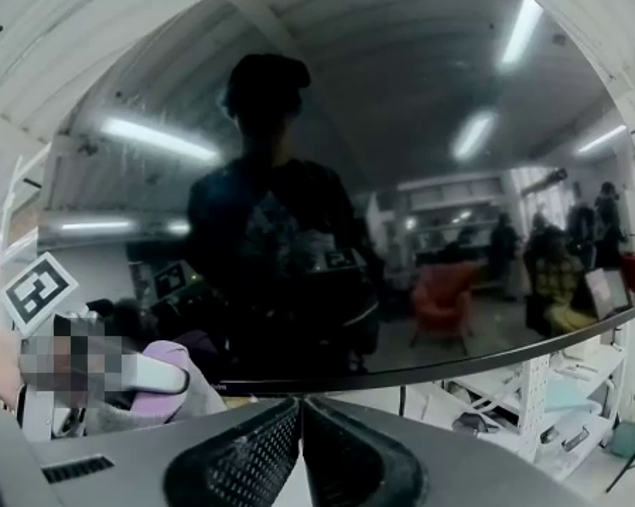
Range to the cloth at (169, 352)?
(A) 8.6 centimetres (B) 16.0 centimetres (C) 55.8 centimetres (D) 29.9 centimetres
(B)

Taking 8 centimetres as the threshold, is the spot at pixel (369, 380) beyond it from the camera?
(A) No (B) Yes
(B)

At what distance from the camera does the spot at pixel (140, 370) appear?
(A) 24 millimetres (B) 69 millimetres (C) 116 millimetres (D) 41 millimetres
(C)

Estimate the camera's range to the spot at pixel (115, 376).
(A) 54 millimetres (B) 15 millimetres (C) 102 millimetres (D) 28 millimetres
(C)

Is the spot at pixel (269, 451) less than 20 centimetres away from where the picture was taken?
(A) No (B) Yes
(B)

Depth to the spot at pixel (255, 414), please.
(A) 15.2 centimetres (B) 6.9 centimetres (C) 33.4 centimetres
(B)

